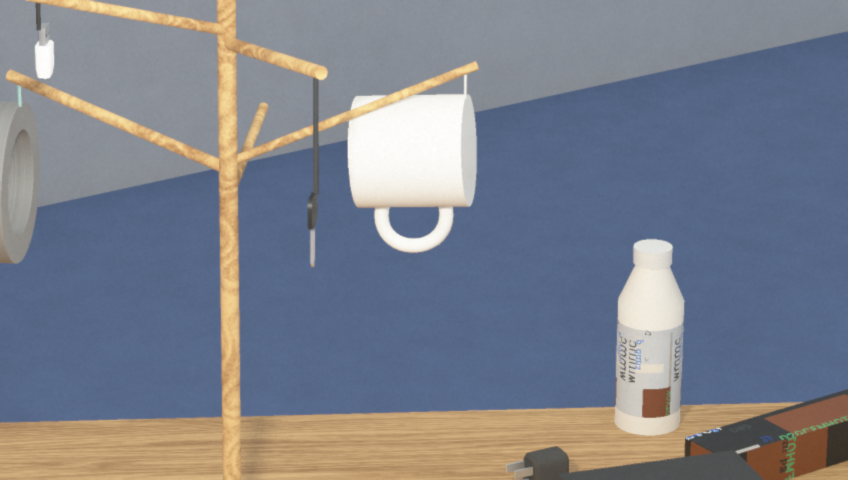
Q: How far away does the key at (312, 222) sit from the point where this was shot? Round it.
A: 2.4 metres
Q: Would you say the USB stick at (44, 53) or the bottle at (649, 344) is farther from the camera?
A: The bottle
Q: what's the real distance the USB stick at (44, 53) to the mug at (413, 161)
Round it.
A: 0.3 metres
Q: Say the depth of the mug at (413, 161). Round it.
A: 2.5 metres
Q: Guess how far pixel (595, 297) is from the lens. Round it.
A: 4.7 metres
